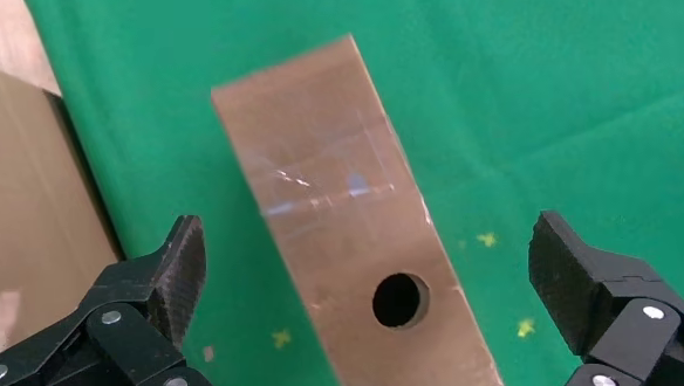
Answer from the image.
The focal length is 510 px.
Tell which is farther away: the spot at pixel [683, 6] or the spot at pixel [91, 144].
The spot at pixel [683, 6] is further.
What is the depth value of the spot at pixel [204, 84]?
Roughly 370 mm.
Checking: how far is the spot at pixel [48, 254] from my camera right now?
Somewhere near 252 mm.
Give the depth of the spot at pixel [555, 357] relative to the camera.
It's roughly 426 mm from the lens.
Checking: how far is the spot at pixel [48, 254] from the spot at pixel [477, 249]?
roughly 304 mm
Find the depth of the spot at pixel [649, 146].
Its depth is about 426 mm.
